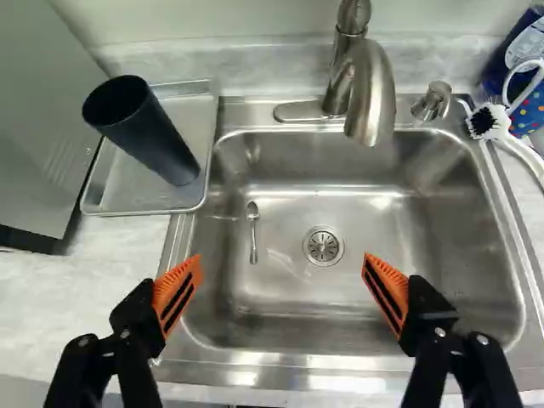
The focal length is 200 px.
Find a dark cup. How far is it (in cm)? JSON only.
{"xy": [123, 110], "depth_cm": 29.3}
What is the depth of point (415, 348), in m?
0.113
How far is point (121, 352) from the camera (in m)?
0.096
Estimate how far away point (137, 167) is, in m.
0.419
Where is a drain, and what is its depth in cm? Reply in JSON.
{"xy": [321, 246], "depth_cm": 54.9}
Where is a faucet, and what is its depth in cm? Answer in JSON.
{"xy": [359, 93], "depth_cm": 20.3}
